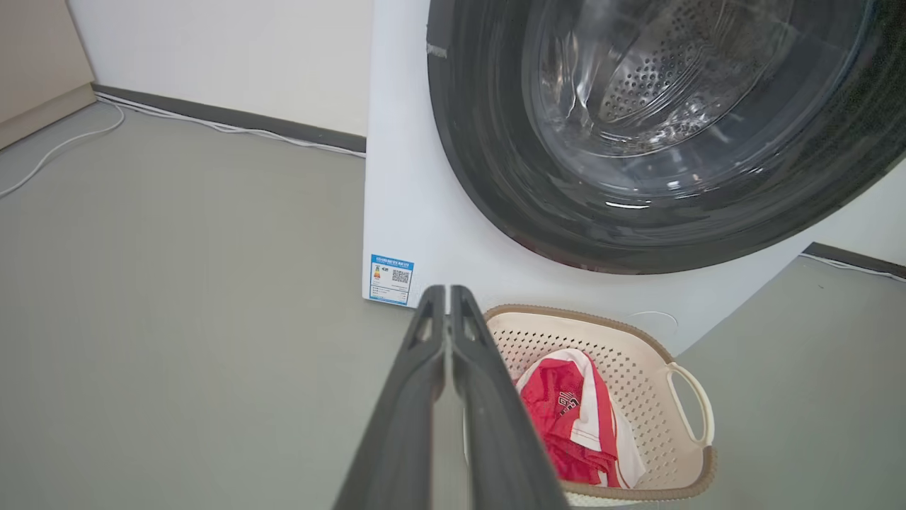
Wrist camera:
**Determine the physical width of the label.**
2.8 inches

